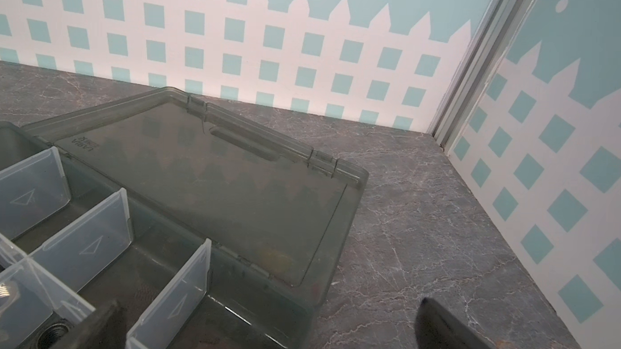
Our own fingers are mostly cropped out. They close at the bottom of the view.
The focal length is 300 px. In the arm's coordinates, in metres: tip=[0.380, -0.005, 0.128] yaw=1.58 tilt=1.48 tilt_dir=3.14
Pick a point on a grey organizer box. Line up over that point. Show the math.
Grey organizer box: pixel (5, 182)
Spot straight below the gripper: below the picture
Gap right in the picture ~ -0.177 m
Gap up in the picture ~ 0.110 m
Picture right, in the arm's axes = (cos(yaw), sin(yaw)) = (cos(1.58), sin(1.58)) = (-0.009, 1.000)
Picture up, in the arm's axes = (-sin(yaw), cos(yaw)) = (-1.000, -0.009)
Move = gap right * picture right + gap up * picture up = -0.177 * (-0.009, 1.000) + 0.110 * (-1.000, -0.009) = (-0.108, -0.178) m
New position = tip + move = (0.380, -0.005) + (-0.108, -0.178) = (0.272, -0.183) m
Length of the move = sqrt((-0.108)**2 + (-0.178)**2) = 0.208 m
Lined up before the move (within 0.02 m)? 0.208 >= 0.02, so no
